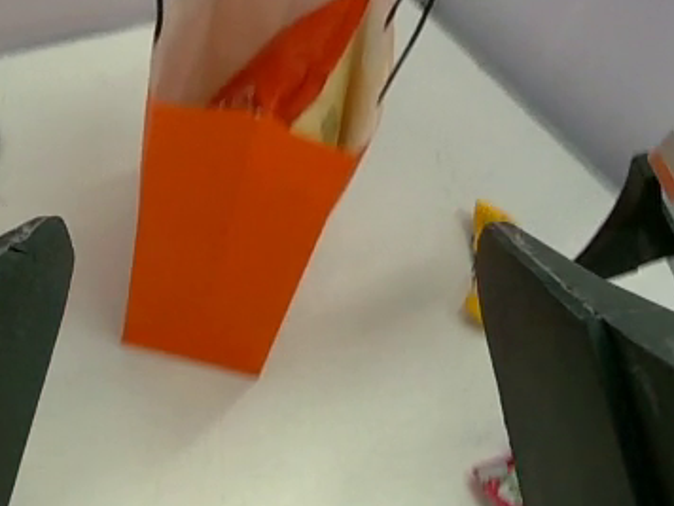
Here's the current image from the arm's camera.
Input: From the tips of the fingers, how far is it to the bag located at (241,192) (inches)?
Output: about 11.2 inches
